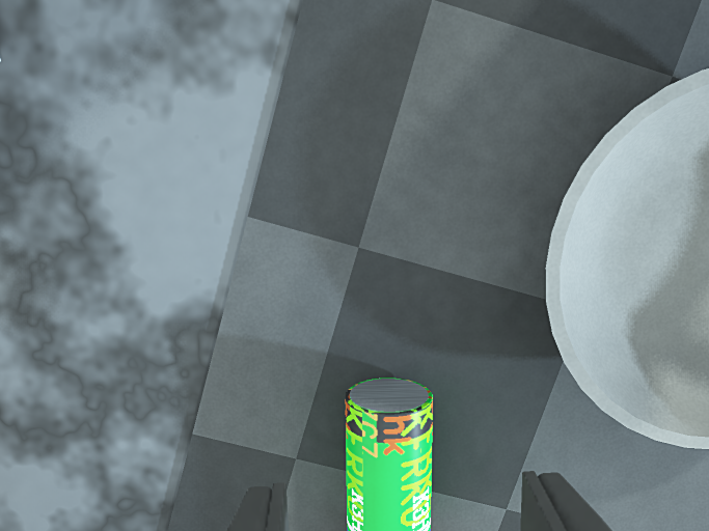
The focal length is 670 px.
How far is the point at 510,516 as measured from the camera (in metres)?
0.181

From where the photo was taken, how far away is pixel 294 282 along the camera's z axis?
0.537 feet

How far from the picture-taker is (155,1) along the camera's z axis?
149mm

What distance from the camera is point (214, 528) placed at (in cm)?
17.9

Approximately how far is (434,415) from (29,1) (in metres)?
0.136

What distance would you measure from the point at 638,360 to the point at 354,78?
3.77 inches

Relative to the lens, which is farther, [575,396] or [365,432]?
[575,396]

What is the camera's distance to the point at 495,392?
17.2 cm

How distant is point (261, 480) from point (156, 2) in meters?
0.120

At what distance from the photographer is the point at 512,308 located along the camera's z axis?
16.7 cm

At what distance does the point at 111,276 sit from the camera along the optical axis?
0.163m

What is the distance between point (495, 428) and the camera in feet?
0.573

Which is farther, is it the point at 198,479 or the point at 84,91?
the point at 198,479

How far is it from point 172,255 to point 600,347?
0.343 ft

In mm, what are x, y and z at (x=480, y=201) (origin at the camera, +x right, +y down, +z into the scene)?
(30, -15, 161)

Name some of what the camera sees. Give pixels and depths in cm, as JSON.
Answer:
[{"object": "bowl", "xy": [654, 267], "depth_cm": 16.1}, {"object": "battery", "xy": [388, 465], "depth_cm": 15.3}]

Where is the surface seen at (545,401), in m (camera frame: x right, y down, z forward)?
(0.050, 0.035, 0.173)
